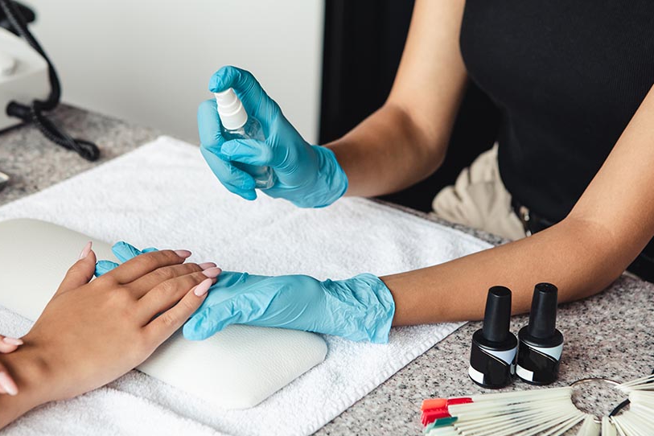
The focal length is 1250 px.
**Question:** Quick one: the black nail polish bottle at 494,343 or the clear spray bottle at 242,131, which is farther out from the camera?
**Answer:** The clear spray bottle.

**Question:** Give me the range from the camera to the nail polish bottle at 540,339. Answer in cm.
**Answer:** Approximately 89.0 centimetres.

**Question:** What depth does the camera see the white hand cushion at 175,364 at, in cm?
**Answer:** Approximately 90.0 centimetres.

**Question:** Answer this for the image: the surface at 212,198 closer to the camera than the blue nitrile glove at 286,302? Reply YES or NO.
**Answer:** NO.

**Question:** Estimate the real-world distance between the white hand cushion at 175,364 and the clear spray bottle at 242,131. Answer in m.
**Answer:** Approximately 0.223 metres.

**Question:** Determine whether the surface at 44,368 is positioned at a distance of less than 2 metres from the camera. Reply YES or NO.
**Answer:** YES.

